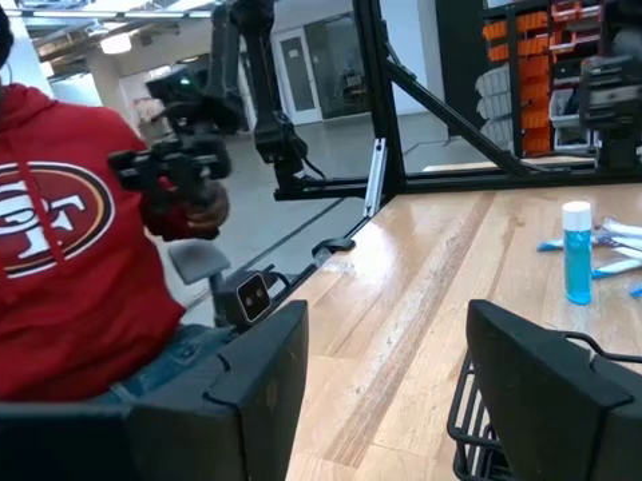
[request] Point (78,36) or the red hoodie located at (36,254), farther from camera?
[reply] Point (78,36).
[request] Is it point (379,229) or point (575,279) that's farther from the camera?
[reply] Point (379,229).
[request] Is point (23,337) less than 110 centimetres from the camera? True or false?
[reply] True.
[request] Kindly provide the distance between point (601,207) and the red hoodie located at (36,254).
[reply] Around 69.7 centimetres.
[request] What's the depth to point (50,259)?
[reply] Around 50.8 centimetres.
